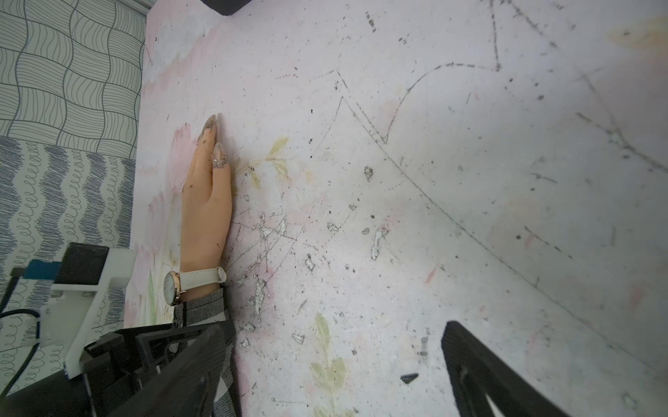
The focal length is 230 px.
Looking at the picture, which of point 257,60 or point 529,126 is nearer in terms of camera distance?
point 529,126

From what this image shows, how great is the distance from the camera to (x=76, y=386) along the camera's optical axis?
0.555ft

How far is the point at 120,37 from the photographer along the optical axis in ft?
1.731

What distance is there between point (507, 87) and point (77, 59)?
2.422 ft

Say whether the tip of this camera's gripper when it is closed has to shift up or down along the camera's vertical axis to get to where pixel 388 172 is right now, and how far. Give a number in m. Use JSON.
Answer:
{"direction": "up", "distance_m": 0.071}

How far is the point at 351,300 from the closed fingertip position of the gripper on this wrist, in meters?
0.085

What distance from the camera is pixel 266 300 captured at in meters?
0.235

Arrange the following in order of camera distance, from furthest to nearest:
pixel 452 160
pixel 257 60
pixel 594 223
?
pixel 257 60 → pixel 452 160 → pixel 594 223

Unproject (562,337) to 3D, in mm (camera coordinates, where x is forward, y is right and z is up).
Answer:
(109, 109, -58)

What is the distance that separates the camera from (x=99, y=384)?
166 mm

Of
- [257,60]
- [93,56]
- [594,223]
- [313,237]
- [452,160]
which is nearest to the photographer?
[594,223]

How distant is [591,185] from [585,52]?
5.9 cm

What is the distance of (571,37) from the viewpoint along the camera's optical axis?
11.3 centimetres

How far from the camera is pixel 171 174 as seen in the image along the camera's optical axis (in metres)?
0.397

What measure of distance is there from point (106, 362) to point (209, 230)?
0.403 ft

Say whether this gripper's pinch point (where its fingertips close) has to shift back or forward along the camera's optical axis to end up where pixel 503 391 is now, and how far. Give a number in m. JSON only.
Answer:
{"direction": "back", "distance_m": 0.031}

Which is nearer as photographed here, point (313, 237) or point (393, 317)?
point (393, 317)

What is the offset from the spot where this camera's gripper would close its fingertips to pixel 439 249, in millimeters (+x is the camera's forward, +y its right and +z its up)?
(48, 66, 25)

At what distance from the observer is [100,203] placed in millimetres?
507

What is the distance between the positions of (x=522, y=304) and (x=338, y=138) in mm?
153

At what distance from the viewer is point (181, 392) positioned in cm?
7.0

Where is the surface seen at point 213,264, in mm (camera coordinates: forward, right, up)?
(262, -132, -63)

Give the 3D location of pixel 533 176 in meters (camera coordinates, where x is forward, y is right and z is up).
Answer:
(0.119, 0.103, 0.013)

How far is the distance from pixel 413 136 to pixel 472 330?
0.114 meters

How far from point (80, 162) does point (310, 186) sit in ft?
1.881

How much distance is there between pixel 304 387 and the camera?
200 millimetres
